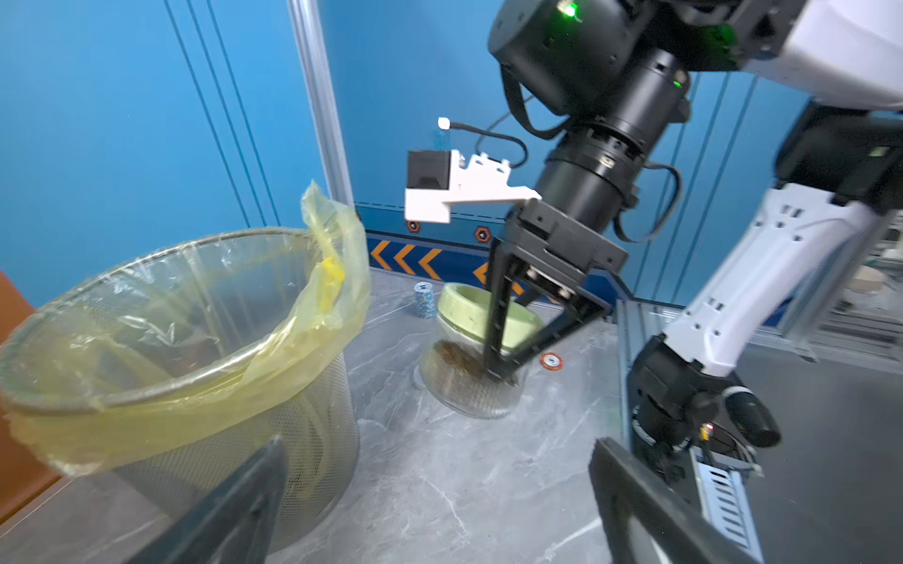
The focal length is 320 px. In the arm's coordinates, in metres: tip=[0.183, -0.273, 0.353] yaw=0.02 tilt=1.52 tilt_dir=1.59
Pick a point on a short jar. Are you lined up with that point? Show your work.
Short jar: pixel (464, 386)
Spot straight below the gripper: below the image
Offset right in the image ≈ 0.013 m
Offset up in the image ≈ 0.096 m
Image right, in the arm's axes = (cos(yaw), sin(yaw)) = (cos(0.02), sin(0.02)) = (1.000, 0.020)
Image up, in the arm's axes = (-sin(yaw), cos(yaw)) = (-0.020, 1.000)
Move = offset right · image right + offset up · image up = 0.013 · (1.000, 0.020) + 0.096 · (-0.020, 1.000) = (0.011, 0.096) m
Target = tip + move = (0.183, -0.273) + (0.011, 0.096) = (0.194, -0.177) m
Distance to move = √(0.011² + 0.096²) = 0.097 m
Lined up (within 0.02 m)? 0.097 ≥ 0.02, so no
